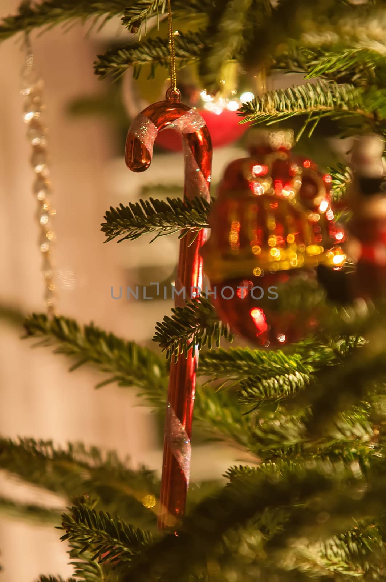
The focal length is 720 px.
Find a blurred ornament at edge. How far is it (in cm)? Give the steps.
Position in the image: (271, 243)
Edges: (267, 346), (276, 132)
Size in pixels = sqrt((276 - 267)**2 + (346 - 132)**2) = 214 px
Physical size ~ 6.5 cm
Distance = focal length * physical size / size in pixels = 720 * 6.5 / 214 = 21.9 cm
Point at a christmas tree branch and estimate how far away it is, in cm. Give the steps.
Position in the image: (148, 364)
Edges: (31, 317), (247, 418)
Size in pixels = sqrt((247 - 31)**2 + (418 - 317)**2) = 238 px
Physical size ~ 9.9 cm
Distance = focal length * physical size / size in pixels = 720 * 9.9 / 238 = 29.9 cm
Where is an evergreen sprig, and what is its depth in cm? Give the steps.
Position in the image: (98, 351)
Edges: (25, 319), (164, 379)
Size in pixels = sqrt((164 - 25)**2 + (379 - 319)**2) = 151 px
Physical size ~ 6.3 cm
Distance = focal length * physical size / size in pixels = 720 * 6.3 / 151 = 30.0 cm
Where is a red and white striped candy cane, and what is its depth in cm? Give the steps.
Position in the image: (184, 278)
Edges: (170, 89), (174, 522)
Size in pixels = sqrt((174 - 170)**2 + (522 - 89)**2) = 433 px
Physical size ~ 15.0 cm
Distance = focal length * physical size / size in pixels = 720 * 15.0 / 433 = 24.9 cm
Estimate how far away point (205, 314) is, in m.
0.228
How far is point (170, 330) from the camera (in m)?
0.222
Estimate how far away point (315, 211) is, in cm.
23.1
